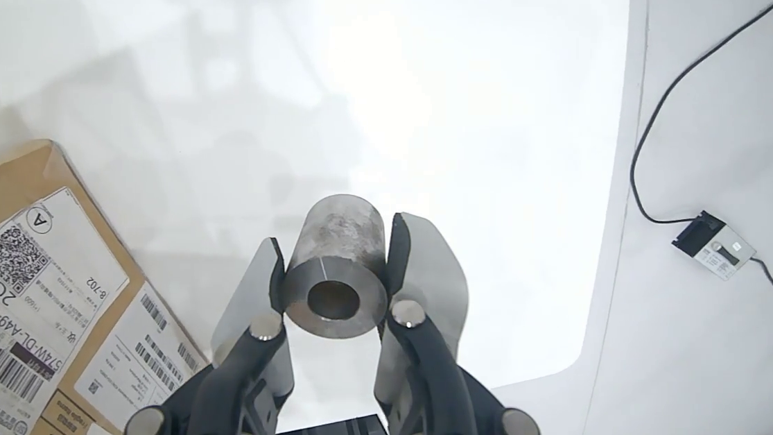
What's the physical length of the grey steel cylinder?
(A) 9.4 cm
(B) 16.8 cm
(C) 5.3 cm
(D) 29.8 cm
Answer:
(C)
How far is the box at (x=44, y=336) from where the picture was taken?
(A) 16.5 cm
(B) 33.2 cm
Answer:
(A)
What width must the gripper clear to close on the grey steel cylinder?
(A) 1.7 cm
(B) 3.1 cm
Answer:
(B)
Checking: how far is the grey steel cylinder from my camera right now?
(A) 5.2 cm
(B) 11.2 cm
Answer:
(B)
